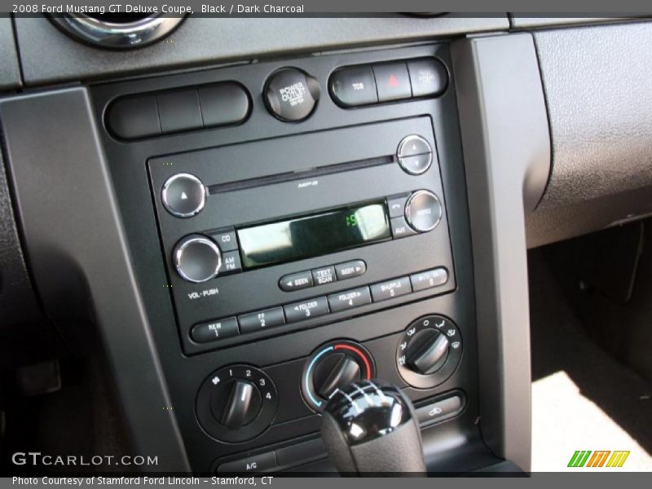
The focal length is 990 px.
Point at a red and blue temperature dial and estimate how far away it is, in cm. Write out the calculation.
Position in the image: (334, 371)
Endpoints: (302, 394), (366, 349)
Span in the image = √((366 − 302)² + (394 − 349)²) = 78 px
Physical span ≈ 5.3 cm
Depth = focal length × physical span / span in the image = 990 × 5.3 / 78 = 67.3 cm
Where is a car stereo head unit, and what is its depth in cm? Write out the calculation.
Position in the image: (300, 229)
Endpoints: (165, 261), (444, 200)
Span in the image = √((444 − 165)² + (261 − 200)²) = 286 px
Physical span ≈ 18.7 cm
Depth = focal length × physical span / span in the image = 990 × 18.7 / 286 = 64.7 cm
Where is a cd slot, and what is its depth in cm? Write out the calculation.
Position in the image: (299, 175)
Endpoints: (209, 190), (392, 159)
Span in the image = √((392 − 209)² + (190 − 159)²) = 186 px
Physical span ≈ 12.0 cm
Depth = focal length × physical span / span in the image = 990 × 12.0 / 186 = 63.9 cm
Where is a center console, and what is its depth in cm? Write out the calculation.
Position in the image: (301, 246)
Endpoints: (258, 63), (327, 468)
Span in the image = √((327 − 258)² + (468 − 63)²) = 411 px
Physical span ≈ 27.1 cm
Depth = focal length × physical span / span in the image = 990 × 27.1 / 411 = 65.3 cm
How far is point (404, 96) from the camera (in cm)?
65.4
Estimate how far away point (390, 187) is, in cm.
66.4
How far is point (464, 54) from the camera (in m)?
0.651
